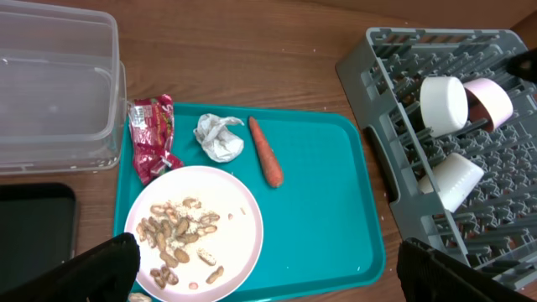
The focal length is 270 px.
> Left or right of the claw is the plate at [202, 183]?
Easy: left.
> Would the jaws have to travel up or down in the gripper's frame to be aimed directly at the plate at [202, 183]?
You'd move down.
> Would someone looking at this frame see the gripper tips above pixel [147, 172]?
No.
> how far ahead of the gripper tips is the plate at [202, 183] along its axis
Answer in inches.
10.8in forward.
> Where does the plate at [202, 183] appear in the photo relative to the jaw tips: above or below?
In the photo, the plate at [202, 183] is above the jaw tips.
